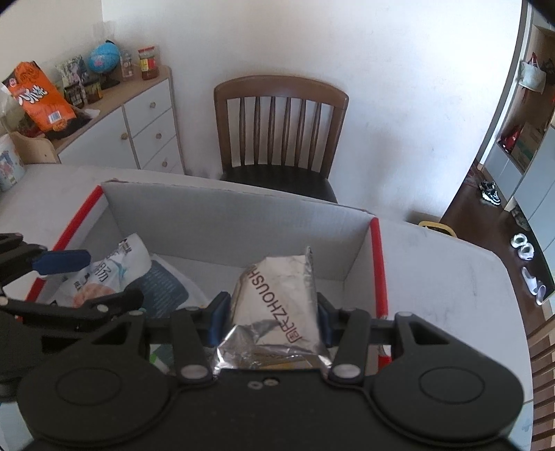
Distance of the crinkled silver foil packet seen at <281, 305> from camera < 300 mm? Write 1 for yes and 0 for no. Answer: 1
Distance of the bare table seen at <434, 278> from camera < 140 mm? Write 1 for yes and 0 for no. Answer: 0
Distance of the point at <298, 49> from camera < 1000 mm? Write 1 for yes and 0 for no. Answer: 1
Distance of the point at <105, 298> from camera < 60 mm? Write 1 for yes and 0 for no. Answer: 0
